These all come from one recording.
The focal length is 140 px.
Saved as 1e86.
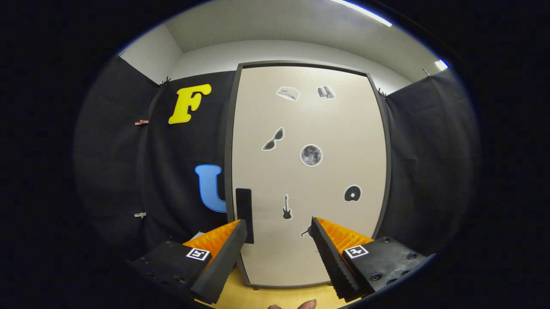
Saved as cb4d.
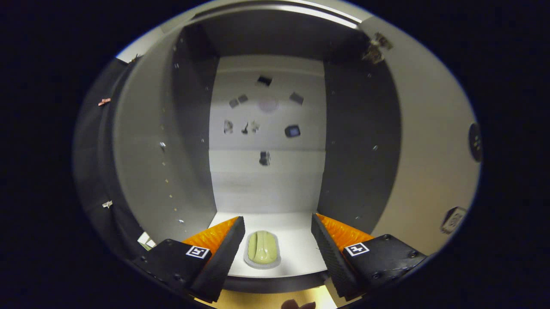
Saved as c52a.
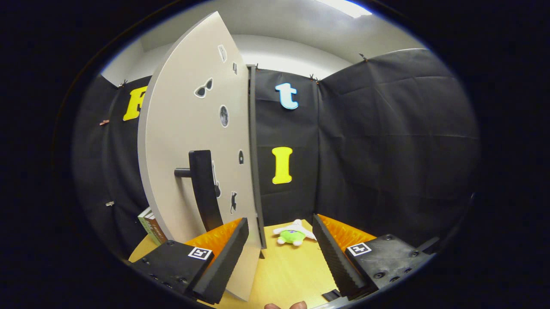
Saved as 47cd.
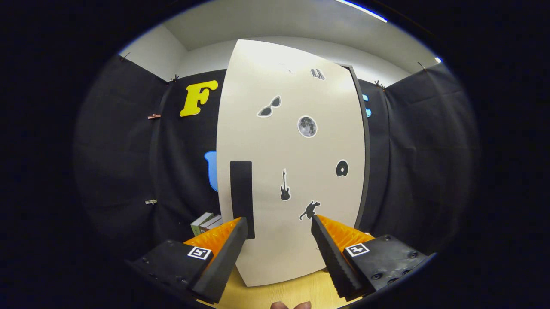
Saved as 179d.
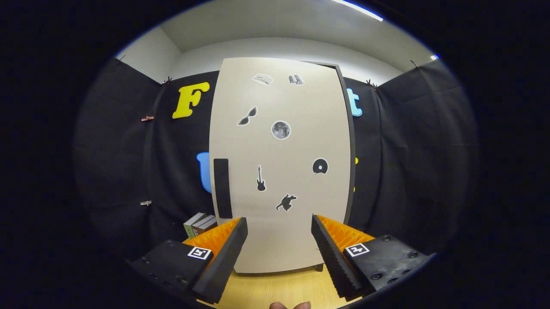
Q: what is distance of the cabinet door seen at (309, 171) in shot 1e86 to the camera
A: 270 mm.
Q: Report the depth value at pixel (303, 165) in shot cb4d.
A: That's 383 mm.
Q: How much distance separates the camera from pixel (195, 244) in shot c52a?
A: Its depth is about 75 mm.
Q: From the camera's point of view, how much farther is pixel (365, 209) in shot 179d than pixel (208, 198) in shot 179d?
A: It's 173 mm deeper.
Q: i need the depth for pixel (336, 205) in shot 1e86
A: Estimated at 265 mm.
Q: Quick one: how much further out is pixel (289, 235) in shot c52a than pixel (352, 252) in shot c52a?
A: It's 522 mm farther away.
